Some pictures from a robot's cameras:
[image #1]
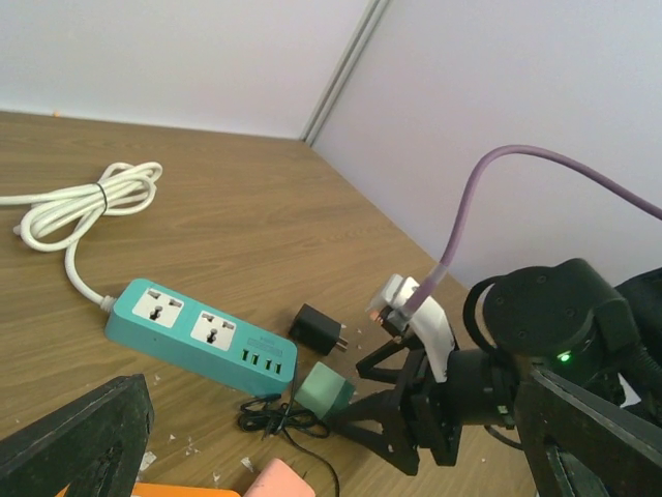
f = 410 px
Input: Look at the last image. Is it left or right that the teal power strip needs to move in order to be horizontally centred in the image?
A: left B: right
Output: B: right
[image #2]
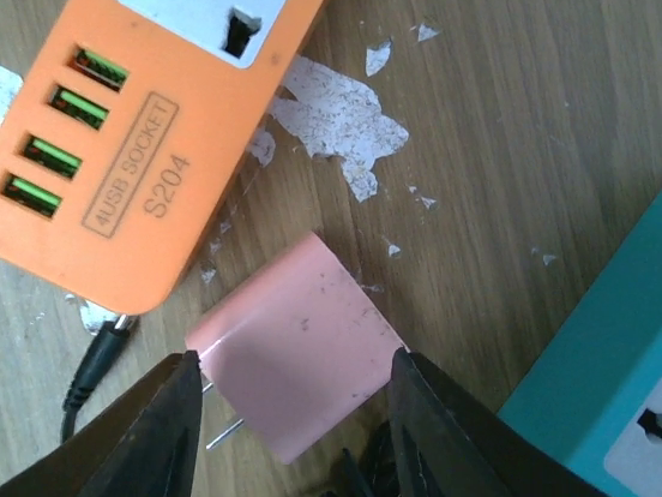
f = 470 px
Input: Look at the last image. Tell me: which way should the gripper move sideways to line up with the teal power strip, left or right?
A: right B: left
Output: A: right
